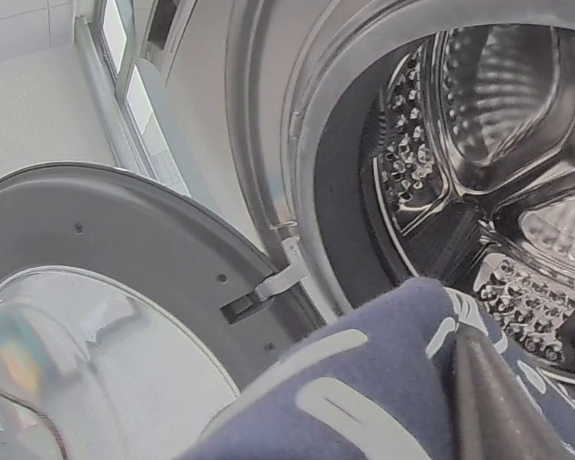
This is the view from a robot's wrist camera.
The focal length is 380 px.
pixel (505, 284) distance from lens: 18.4 in.
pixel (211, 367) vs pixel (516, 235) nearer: Pixel (211, 367).
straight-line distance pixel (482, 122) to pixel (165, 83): 14.8 in.
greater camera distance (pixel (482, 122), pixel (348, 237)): Pixel (482, 122).
